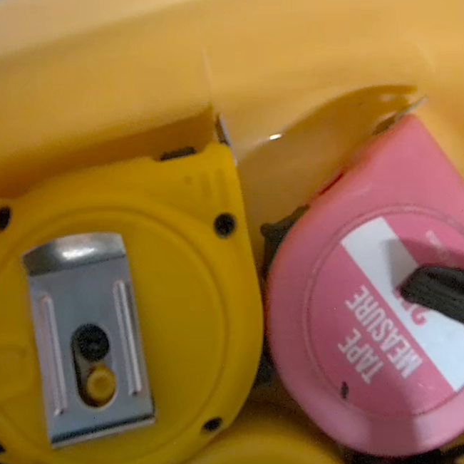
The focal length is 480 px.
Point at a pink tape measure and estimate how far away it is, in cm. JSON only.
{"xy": [385, 370], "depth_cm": 10.0}
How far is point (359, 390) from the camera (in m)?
0.099
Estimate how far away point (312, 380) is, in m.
0.098
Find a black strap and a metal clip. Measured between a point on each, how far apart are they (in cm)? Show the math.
Black strap: pixel (446, 289), depth ≈ 9.8 cm
Metal clip: pixel (95, 381), depth ≈ 8.6 cm
Offset across the image ≈ 7.0 cm
Depth offset = 9.8 - 8.6 = 1.2 cm
Distance = √(offset across the image² + depth offset²) = √(7.0² + 1.2²) = 7.1 cm
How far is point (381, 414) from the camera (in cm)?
10.0
